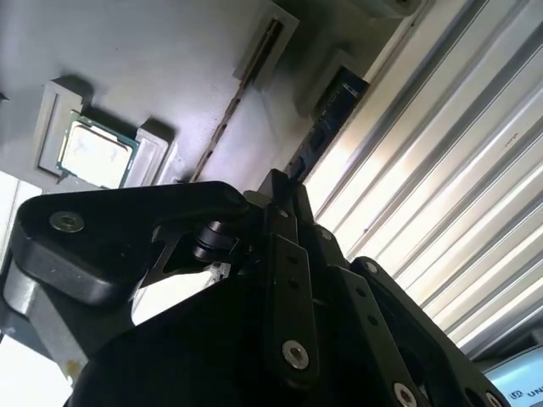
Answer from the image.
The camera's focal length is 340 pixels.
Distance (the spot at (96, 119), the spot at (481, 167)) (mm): 227
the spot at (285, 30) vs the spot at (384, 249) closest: spot at (285, 30)
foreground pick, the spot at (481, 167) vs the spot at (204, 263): spot at (204, 263)
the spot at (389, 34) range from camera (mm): 165
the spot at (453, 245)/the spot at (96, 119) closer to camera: spot at (96, 119)
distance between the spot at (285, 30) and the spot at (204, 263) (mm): 106
